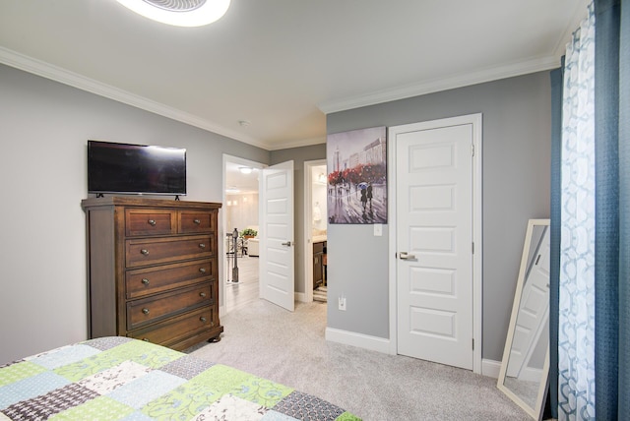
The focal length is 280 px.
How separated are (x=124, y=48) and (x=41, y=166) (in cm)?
117

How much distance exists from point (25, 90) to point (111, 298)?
1.73m

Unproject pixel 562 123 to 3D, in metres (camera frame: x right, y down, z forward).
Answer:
(1.55, -0.55, 1.75)

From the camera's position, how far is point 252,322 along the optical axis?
3.53m

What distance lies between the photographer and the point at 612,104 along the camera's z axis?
125cm

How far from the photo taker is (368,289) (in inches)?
112

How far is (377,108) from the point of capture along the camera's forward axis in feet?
9.20

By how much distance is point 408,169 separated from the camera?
264cm

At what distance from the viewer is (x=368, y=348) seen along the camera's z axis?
281 cm

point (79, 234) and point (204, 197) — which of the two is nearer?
point (79, 234)

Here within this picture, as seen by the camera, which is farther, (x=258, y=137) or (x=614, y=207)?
(x=258, y=137)

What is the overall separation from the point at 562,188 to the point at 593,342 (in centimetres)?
85

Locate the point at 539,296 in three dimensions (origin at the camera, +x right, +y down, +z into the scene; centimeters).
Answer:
(165, 63, 204)

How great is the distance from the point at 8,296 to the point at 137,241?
898mm

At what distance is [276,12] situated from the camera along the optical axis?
5.35 ft

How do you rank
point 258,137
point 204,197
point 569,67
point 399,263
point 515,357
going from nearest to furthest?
point 569,67
point 515,357
point 399,263
point 204,197
point 258,137

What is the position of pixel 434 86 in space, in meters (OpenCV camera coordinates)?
(1.08, -1.12, 2.50)

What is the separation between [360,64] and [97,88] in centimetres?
234

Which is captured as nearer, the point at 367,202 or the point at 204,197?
the point at 367,202

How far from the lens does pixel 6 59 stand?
2.01m

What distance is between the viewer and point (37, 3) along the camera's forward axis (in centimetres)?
156

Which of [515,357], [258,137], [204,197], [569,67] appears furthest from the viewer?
[258,137]

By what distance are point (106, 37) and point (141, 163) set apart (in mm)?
1108
